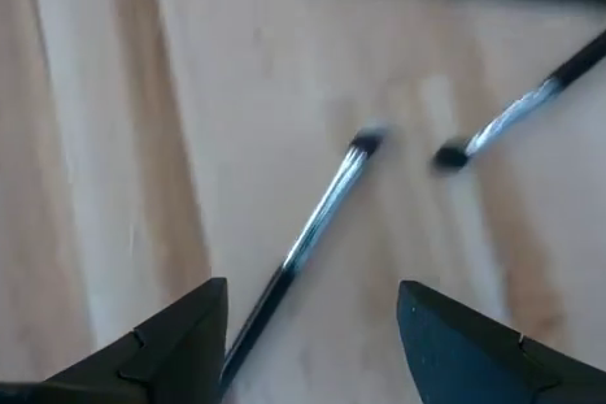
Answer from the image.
Would moving the gripper 10mm in its pointing direction leave it still before the thin brush at column 300, row 250?
yes
Work out how much the end effector should move sideways and vertically to point at the thin brush at column 300, row 250. In mm, please.
left: 3 / up: 4
